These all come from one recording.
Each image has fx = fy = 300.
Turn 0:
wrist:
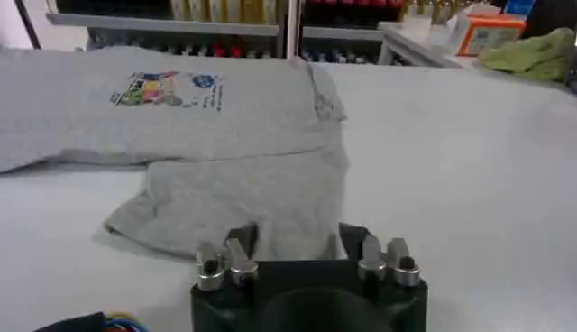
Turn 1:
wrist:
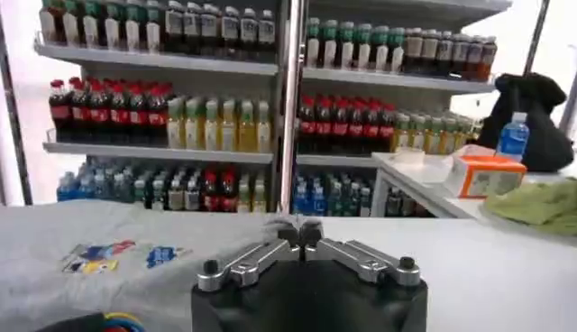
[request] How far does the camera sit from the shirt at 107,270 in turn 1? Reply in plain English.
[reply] The shirt at 107,270 in turn 1 sits about 34.9 centimetres away.
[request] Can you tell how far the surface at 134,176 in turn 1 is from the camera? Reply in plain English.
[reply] 131.1 centimetres or so.
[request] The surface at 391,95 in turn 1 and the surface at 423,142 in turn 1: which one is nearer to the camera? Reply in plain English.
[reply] That would be the surface at 423,142 in turn 1.
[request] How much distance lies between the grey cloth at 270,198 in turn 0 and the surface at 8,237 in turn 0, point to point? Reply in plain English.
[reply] Approximately 18.0 centimetres.
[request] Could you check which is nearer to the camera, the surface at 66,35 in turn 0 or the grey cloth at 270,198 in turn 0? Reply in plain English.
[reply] The nearer one is the grey cloth at 270,198 in turn 0.
